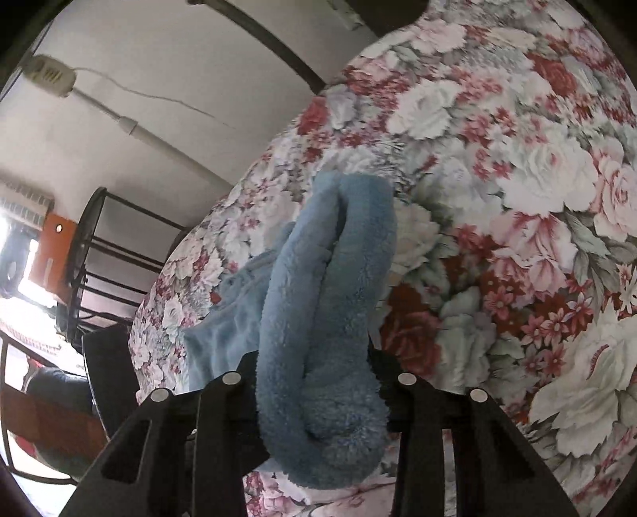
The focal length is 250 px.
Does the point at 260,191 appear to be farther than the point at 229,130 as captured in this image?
No

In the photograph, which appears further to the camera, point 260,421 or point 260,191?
point 260,191

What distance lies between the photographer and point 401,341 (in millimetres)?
175

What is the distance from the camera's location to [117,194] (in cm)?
65.5

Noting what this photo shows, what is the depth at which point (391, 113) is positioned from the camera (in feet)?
0.77

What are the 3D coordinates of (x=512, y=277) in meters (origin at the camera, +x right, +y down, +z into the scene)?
(0.130, 0.005, 0.127)

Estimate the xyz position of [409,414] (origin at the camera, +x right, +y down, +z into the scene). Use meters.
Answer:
(0.028, 0.045, 0.063)

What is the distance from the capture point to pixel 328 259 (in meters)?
0.10

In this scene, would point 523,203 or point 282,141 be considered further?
point 282,141

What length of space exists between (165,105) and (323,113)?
0.53 metres

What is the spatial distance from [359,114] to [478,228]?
20.5 cm

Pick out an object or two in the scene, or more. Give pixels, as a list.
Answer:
- pale wall (139, 80)

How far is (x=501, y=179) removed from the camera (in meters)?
0.15

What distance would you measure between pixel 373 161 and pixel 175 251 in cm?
49.3

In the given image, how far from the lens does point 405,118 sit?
0.729ft

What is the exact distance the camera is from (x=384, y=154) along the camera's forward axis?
0.23 meters

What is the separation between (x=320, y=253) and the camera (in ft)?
0.34

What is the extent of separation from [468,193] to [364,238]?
0.425 feet
